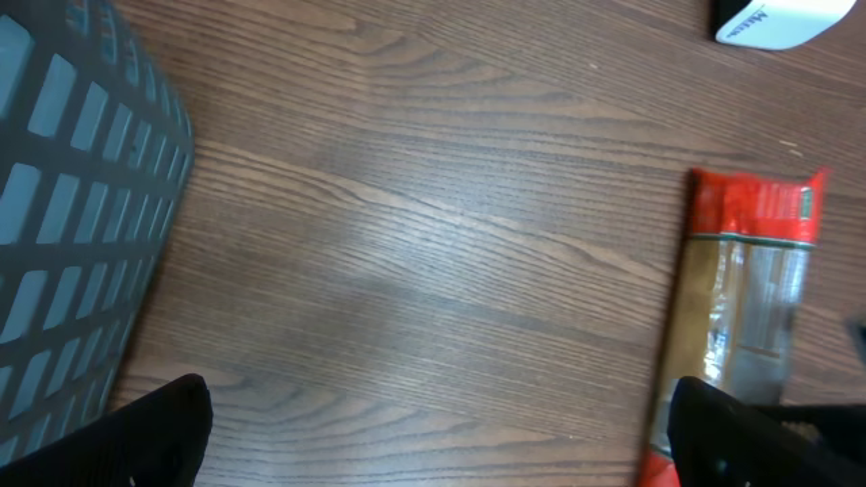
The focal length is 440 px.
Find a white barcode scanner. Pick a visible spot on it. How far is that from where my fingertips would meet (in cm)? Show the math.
Where the fingertips would meet: at (430, 400), depth ≈ 9.5 cm
White barcode scanner: at (765, 25), depth ≈ 36.8 cm
Forward = object depth - fingertip depth = 36.8 - 9.5 = 27.3 cm
Right of the fingertips ≈ 28.0 cm
Down from the fingertips ≈ -22.0 cm
Distance = √(forward² + right² + down²) = √(27.3² + 28.0² + (-22.0)²) = 44.9 cm
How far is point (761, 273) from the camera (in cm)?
35.6
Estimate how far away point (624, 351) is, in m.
0.377
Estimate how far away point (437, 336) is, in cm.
34.9
